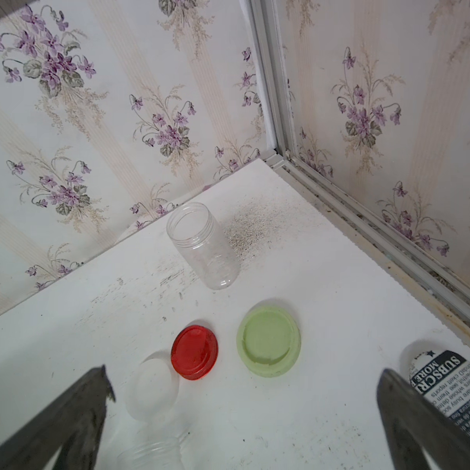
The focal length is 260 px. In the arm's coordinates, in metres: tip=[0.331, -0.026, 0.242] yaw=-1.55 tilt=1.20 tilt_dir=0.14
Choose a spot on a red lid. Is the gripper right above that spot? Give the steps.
Red lid: pixel (194, 351)
Going straight down, the gripper lands at: (309, 446)
Error right in the picture: about -0.131 m
Error up in the picture: about 0.093 m
Picture right, in the arm's axes = (cos(yaw), sin(yaw)) = (cos(-1.55), sin(-1.55)) = (0.021, -1.000)
Picture up, in the arm's axes = (-sin(yaw), cos(yaw)) = (1.000, 0.021)
Move = error right * picture right + error up * picture up = -0.131 * (0.021, -1.000) + 0.093 * (1.000, 0.021) = (0.090, 0.133) m
New position = tip + move = (0.331, -0.026) + (0.090, 0.133) = (0.421, 0.107) m
Length of the move = sqrt(0.090^2 + 0.133^2) = 0.161 m
Lined up (within 0.02 m)? 0.161 >= 0.02, so no
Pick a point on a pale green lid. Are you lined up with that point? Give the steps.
Pale green lid: pixel (268, 342)
Going straight down, the gripper lands at: (309, 446)
Error right in the picture: about -0.035 m
Error up in the picture: about 0.099 m
Picture right, in the arm's axes = (cos(yaw), sin(yaw)) = (cos(-1.55), sin(-1.55)) = (0.021, -1.000)
Picture up, in the arm's axes = (-sin(yaw), cos(yaw)) = (1.000, 0.021)
Move = error right * picture right + error up * picture up = -0.035 * (0.021, -1.000) + 0.099 * (1.000, 0.021) = (0.098, 0.037) m
New position = tip + move = (0.331, -0.026) + (0.098, 0.037) = (0.429, 0.011) m
Length of the move = sqrt(0.098^2 + 0.037^2) = 0.105 m
Lined up (within 0.02 m)? 0.105 >= 0.02, so no
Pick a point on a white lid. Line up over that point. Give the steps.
White lid: pixel (152, 391)
Going straight down, the gripper lands at: (309, 446)
Error right in the picture: about -0.188 m
Error up in the picture: about 0.054 m
Picture right, in the arm's axes = (cos(yaw), sin(yaw)) = (cos(-1.55), sin(-1.55)) = (0.021, -1.000)
Picture up, in the arm's axes = (-sin(yaw), cos(yaw)) = (1.000, 0.021)
Move = error right * picture right + error up * picture up = -0.188 * (0.021, -1.000) + 0.054 * (1.000, 0.021) = (0.050, 0.189) m
New position = tip + move = (0.331, -0.026) + (0.050, 0.189) = (0.381, 0.163) m
Length of the move = sqrt(0.050^2 + 0.189^2) = 0.196 m
Lined up to begin with (within 0.02 m)? 0.196 >= 0.02, so no
